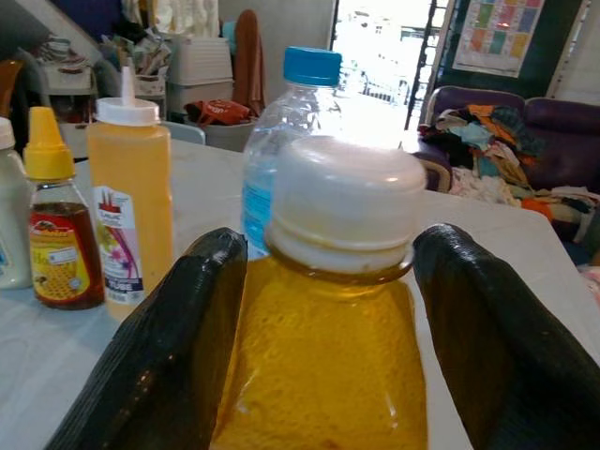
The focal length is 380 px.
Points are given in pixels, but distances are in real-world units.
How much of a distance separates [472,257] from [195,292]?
5.4cm

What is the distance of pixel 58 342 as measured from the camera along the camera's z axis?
0.28 metres

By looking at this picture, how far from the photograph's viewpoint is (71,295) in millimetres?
298

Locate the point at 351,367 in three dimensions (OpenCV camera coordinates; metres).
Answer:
(0.011, 0.031, 0.079)

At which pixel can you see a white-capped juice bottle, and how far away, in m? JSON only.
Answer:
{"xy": [328, 375], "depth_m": 0.079}

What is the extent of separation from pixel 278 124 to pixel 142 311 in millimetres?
159

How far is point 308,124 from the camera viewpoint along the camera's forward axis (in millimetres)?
206

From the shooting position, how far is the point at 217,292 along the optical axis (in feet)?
0.23

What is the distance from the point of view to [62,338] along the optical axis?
280 mm

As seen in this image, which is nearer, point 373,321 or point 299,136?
point 373,321

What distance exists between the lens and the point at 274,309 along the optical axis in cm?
8.2

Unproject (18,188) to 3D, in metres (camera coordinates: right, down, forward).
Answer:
(-0.221, -0.025, 0.296)

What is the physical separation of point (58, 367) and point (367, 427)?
0.26 meters

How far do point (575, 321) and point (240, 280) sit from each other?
1.404ft

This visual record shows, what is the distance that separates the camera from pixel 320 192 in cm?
7.2

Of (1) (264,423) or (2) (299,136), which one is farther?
(2) (299,136)

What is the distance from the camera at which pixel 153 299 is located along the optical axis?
0.07m

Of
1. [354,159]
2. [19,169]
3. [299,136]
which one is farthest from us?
[19,169]
